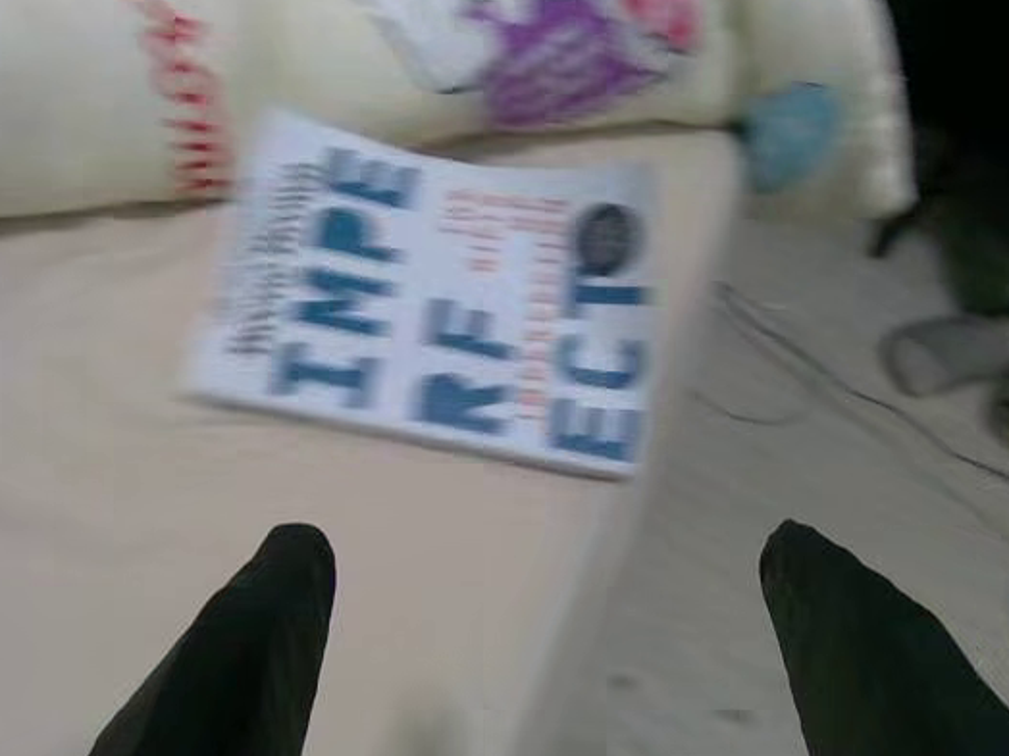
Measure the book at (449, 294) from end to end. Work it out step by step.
Physical size ≈ 20.9 cm
Edge pixels: (228, 261), (652, 326)
Size in the image = √((652 - 228)² + (326 - 261)²) = 429 px
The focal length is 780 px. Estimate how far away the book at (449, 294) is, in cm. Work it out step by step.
Distance = focal length × physical size / size in the image = 780 × 20.9 / 429 = 38.0 cm
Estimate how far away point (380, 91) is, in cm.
39.8
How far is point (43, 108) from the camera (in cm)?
33.2
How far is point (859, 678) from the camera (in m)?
0.078
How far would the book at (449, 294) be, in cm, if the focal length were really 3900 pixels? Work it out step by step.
Distance = focal length × physical size / size in the image = 3900 × 20.9 / 429 = 190.0 cm
